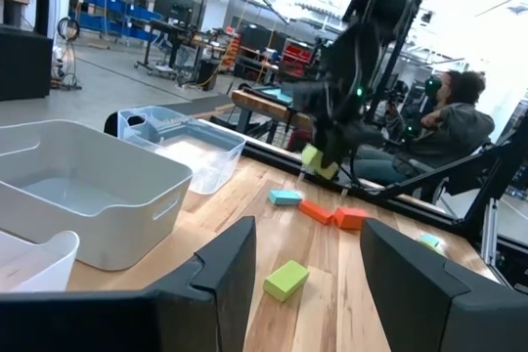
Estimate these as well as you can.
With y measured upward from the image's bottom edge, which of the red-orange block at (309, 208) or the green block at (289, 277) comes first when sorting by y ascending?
the green block
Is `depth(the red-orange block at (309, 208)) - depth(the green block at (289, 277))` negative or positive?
positive
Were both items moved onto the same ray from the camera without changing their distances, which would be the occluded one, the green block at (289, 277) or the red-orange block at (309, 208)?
the red-orange block
